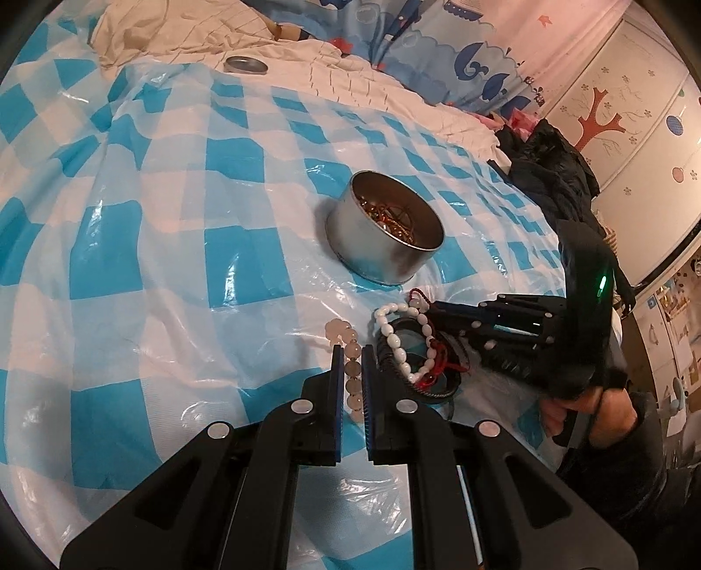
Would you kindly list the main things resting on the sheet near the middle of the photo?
Metal cup, beaded bracelets, dark bangle-like rings, red cord
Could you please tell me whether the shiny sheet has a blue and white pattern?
Yes, it does.
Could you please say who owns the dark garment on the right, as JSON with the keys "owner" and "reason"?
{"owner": null, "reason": "I can't tell who owns it from a photo."}
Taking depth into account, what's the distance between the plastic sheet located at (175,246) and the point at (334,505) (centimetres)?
17.5
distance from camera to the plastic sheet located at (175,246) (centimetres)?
14.8
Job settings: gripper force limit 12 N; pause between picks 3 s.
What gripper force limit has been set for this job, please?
The gripper force limit is set to 12 N.
